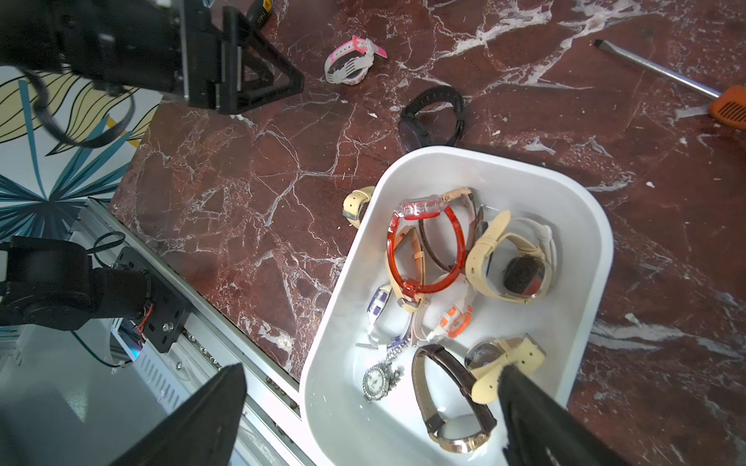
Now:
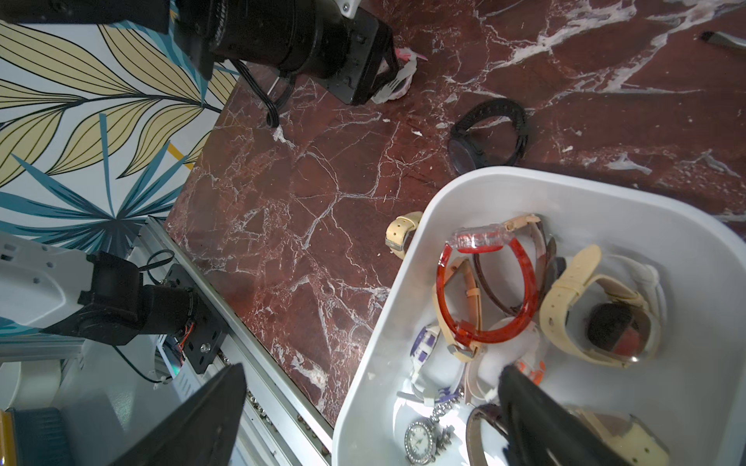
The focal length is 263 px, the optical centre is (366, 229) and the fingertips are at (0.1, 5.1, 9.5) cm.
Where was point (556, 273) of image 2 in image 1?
[480, 234]
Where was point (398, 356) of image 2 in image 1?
[356, 315]
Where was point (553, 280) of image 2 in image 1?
[477, 239]
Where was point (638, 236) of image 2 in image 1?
[540, 203]
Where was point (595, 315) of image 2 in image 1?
[512, 268]
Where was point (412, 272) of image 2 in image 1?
[366, 240]
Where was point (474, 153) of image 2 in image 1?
[420, 134]
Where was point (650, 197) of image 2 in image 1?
[549, 172]
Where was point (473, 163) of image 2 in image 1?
[419, 143]
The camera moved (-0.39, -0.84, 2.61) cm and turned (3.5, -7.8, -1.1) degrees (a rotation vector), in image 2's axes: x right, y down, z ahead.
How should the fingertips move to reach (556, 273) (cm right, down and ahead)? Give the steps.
Match in image 1: (480, 234)
Lens distortion: small
Without the rotation = (480, 234) rotated by (-3.5, 7.8, 1.1) degrees = (526, 254)
Shift in x = 526 - 556 = -30 px
Pixels from centre = 526 - 366 = 160 px
Depth = (focal length · move right - pixels from centre · move ahead) / shift = (263 · (-0.39) - 160 · 2.61) / (-30) = (-102.57 - 417.6) / (-30) = -520.17 / (-30) = 17.3 cm
Right of the camera ≈ 12.6 cm
Down from the camera ≈ 2.8 cm
Offset = (right, down, depth) - fingertips = (12.6, 2.8, 17.3) - (0.1, 5.1, 9.5) = (12.5, -2.3, 7.8) cm
Between the fingers? no
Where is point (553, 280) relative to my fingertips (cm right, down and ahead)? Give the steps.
Match in image 1: (477, 239)
Lens distortion: small
Without the rotation = (477, 239) rotated by (-3.5, 7.8, 1.1) degrees = (522, 259)
Shift in x = 522 - 553 = -31 px
Pixels from centre = 522 - 366 = 156 px
Depth = (focal length · move right - pixels from centre · move ahead) / shift = (263 · (-0.39) - 156 · 2.61) / (-31) = (-102.57 - 407.16) / (-31) = -509.73 / (-31) = 16.4 cm
Right of the camera ≈ 11.7 cm
Down from the camera ≈ 3.0 cm
Offset = (right, down, depth) - fingertips = (11.7, 3.0, 16.4) - (0.1, 5.1, 9.5) = (11.6, -2.1, 6.9) cm
Between the fingers? no
